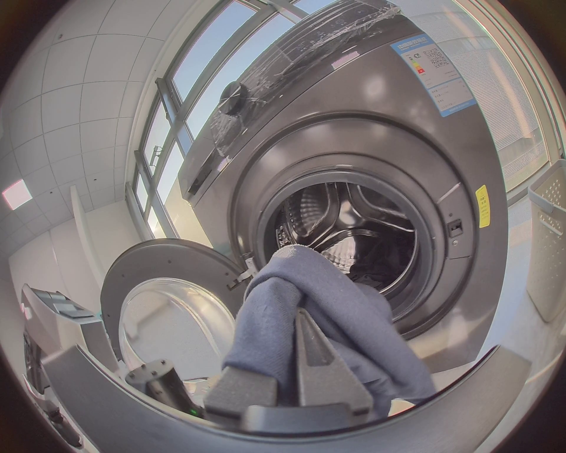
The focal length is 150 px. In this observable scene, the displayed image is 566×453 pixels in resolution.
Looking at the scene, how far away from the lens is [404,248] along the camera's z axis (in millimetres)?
319

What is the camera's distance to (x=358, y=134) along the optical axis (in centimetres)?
16.3

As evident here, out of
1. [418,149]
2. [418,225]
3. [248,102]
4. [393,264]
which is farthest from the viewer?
[393,264]

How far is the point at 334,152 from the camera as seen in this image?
0.619 feet

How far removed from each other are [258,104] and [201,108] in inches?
60.57

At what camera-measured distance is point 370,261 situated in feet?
1.237

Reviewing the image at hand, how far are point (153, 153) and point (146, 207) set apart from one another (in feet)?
4.627

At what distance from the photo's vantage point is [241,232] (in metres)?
0.330

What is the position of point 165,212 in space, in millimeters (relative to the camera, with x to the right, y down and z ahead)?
(-1946, -218, 2107)

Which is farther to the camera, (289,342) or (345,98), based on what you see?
(345,98)

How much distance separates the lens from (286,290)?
0.267 feet

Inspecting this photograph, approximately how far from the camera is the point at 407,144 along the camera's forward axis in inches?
5.47

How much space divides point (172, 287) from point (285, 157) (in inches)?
13.44

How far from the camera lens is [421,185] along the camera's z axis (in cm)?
14.9

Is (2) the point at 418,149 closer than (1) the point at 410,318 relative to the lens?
Yes

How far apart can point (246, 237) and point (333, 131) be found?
0.262m

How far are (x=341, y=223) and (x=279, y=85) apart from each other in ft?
1.398

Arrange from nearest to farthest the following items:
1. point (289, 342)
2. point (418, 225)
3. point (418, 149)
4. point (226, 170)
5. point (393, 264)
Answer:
point (289, 342), point (418, 149), point (418, 225), point (226, 170), point (393, 264)

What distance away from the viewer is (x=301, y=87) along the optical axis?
0.162m

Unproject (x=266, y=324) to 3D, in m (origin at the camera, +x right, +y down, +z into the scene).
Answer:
(-0.009, 0.045, 0.063)

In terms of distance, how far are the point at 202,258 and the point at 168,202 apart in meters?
2.343

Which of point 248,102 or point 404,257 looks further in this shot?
point 404,257

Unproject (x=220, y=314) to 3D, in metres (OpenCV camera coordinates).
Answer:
(-0.142, 0.193, 0.291)
